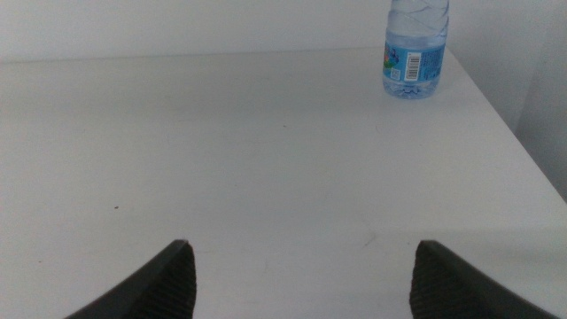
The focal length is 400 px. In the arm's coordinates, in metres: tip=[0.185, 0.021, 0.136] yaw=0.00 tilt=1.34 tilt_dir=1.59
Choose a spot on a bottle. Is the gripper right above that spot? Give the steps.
Bottle: pixel (416, 49)
Spot straight below the gripper: below the picture
Error right in the picture ~ 0.132 m
Error up in the picture ~ 0.349 m
Picture right, in the arm's axes = (cos(yaw), sin(yaw)) = (cos(0.00), sin(0.00)) = (1.000, 0.000)
Picture up, in the arm's axes = (-sin(yaw), cos(yaw)) = (0.000, 1.000)
Move = error right * picture right + error up * picture up = 0.132 * (1.000, 0.000) + 0.349 * (0.000, 1.000) = (0.132, 0.349) m
Goal = tip + move = (0.185, 0.021) + (0.132, 0.349) = (0.317, 0.370) m
Length of the move = sqrt(0.132**2 + 0.349**2) = 0.373 m
Lined up (within 0.02 m)? 0.373 >= 0.02, so no
